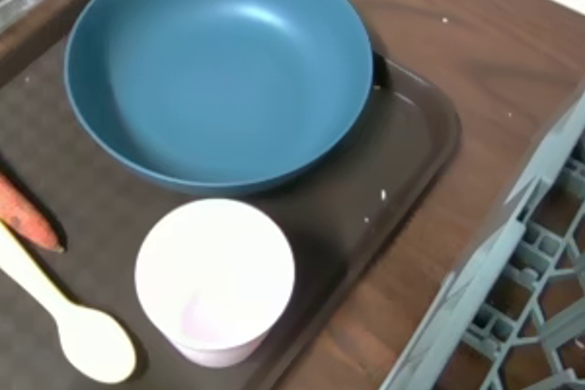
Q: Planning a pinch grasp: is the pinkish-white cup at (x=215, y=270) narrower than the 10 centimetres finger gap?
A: Yes
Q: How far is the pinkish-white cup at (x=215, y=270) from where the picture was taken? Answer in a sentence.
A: Measured from the camera, the pinkish-white cup at (x=215, y=270) is 30.6 centimetres away.
